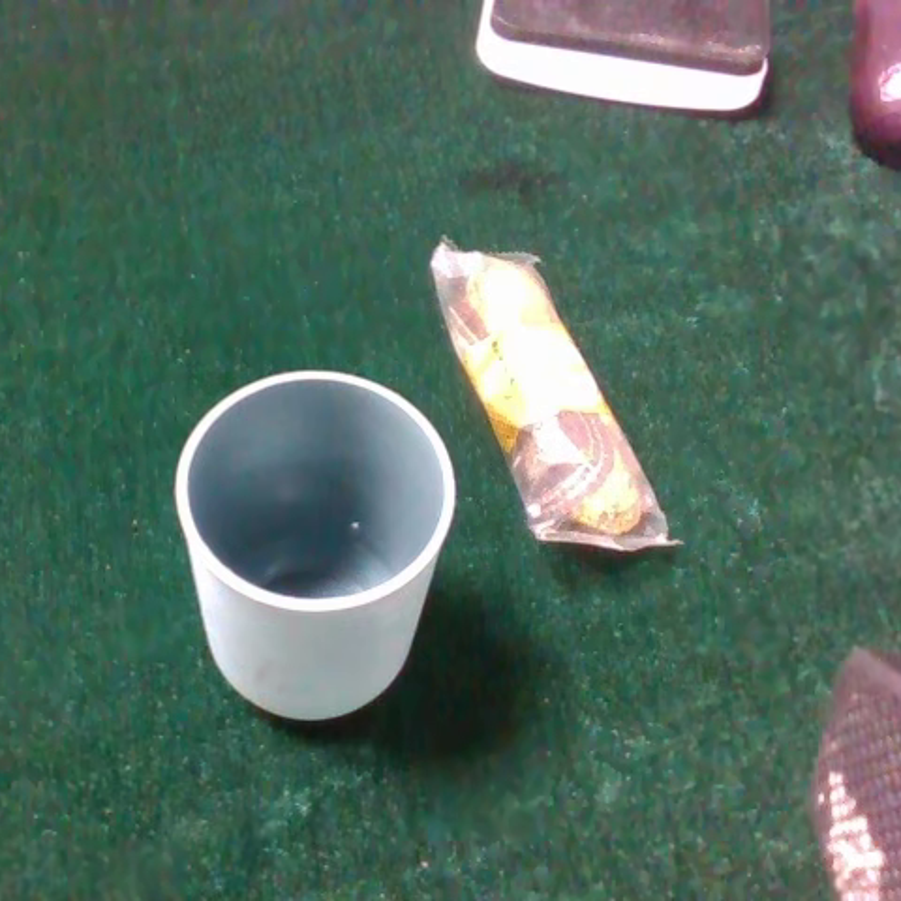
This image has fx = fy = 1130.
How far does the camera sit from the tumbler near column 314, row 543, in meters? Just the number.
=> 0.382
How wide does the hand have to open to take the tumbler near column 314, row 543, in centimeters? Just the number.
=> 7.0
